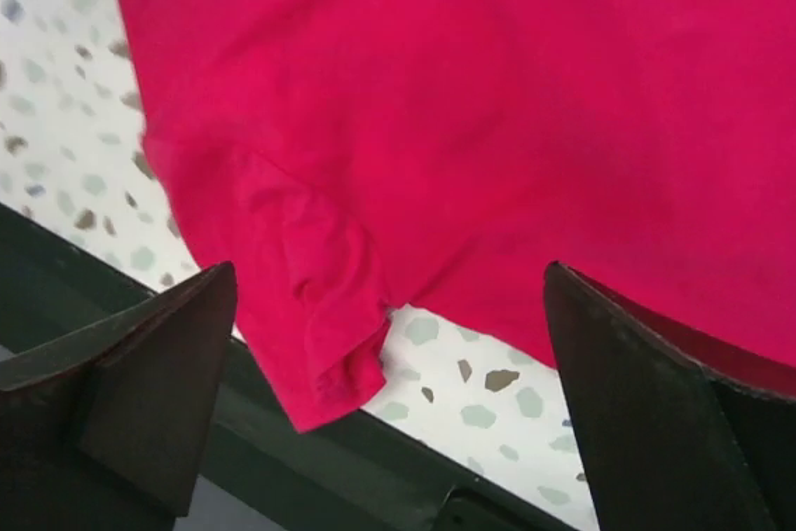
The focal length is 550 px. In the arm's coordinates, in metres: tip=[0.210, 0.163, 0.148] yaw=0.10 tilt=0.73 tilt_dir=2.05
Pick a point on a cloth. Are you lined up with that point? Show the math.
Cloth: pixel (430, 80)
Where the gripper would land if lowered straight down: (477, 190)
Gap right in the picture ≈ -0.025 m
Gap up in the picture ≈ 0.054 m
Picture right, in the arm's axes = (cos(yaw), sin(yaw)) = (cos(0.10), sin(0.10)) = (0.995, 0.100)
Picture up, in the arm's axes = (-sin(yaw), cos(yaw)) = (-0.100, 0.995)
Move = gap right × picture right + gap up × picture up = -0.025 × (0.995, 0.100) + 0.054 × (-0.100, 0.995) = (-0.030, 0.051) m
New position = tip + move = (0.210, 0.163) + (-0.030, 0.051) = (0.180, 0.214) m
Distance to move = √((-0.030)² + 0.051²) = 0.059 m
Lined up (within 0.02 m)? 0.059 ≥ 0.02, so no
